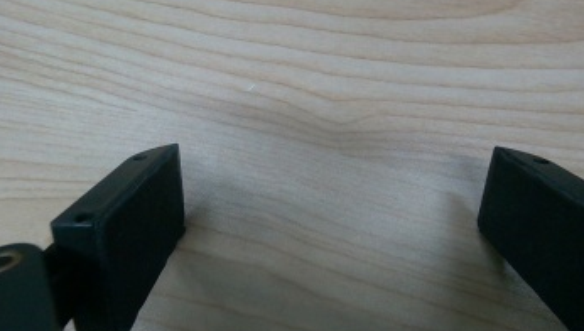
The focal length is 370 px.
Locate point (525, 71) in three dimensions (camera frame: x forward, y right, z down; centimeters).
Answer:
(12.3, 8.0, -3.2)

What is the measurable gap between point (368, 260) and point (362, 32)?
0.081 m

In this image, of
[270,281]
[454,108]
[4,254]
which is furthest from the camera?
[454,108]

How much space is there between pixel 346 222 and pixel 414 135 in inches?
1.39

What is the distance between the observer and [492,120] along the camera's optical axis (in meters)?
0.115

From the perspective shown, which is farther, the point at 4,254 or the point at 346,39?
the point at 346,39

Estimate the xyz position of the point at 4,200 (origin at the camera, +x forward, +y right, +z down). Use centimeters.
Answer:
(10.6, -8.3, 1.0)

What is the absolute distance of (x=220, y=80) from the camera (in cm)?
12.3

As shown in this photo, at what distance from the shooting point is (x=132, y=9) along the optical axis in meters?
0.139

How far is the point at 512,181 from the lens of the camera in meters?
0.078

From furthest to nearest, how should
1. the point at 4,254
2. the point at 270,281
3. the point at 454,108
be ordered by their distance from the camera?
1. the point at 454,108
2. the point at 270,281
3. the point at 4,254

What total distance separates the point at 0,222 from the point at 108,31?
7.4 cm

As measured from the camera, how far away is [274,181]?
0.353 ft

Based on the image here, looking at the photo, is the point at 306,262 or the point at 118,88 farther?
the point at 118,88

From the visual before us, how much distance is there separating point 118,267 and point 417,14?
0.129 meters

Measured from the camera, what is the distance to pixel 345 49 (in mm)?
128

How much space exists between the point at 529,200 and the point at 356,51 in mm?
76

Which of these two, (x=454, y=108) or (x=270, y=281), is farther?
(x=454, y=108)

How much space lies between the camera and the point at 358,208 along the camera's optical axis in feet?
0.340

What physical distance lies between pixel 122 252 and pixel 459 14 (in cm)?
13.7

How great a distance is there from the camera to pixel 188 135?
0.376 feet

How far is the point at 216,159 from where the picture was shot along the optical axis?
0.111 meters

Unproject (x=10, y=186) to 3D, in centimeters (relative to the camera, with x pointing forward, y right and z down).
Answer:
(10.8, -8.3, 0.6)
